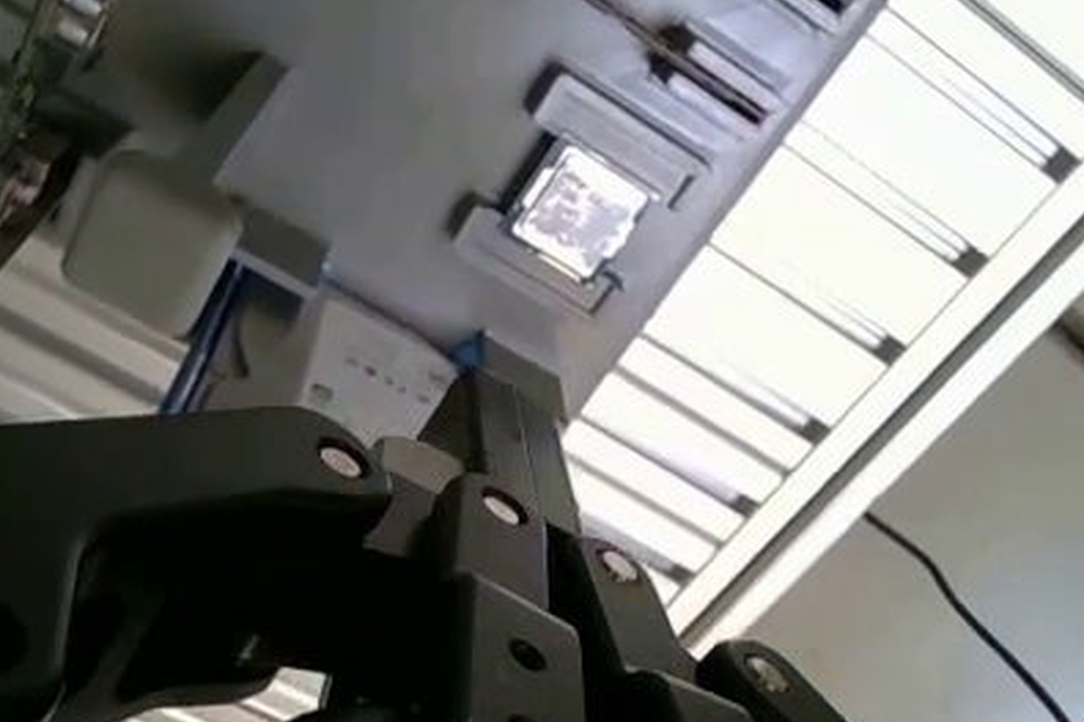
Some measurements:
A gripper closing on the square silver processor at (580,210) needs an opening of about 3.7 centimetres.
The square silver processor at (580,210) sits 33.9 centimetres from the camera.
